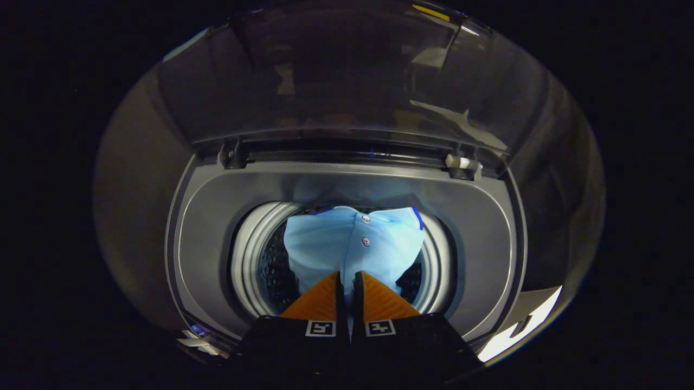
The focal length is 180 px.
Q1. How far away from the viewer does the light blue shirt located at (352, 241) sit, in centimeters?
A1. 14.1 cm

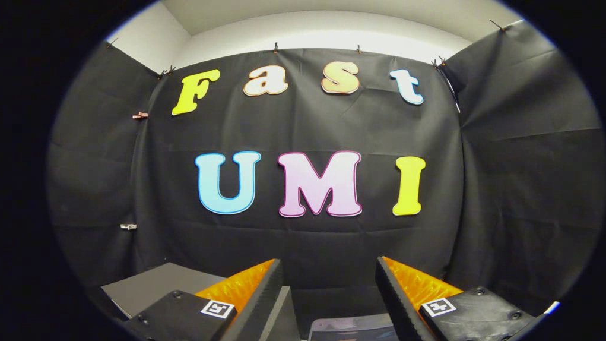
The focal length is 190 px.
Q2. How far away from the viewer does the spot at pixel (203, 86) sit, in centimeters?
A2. 89.5 cm

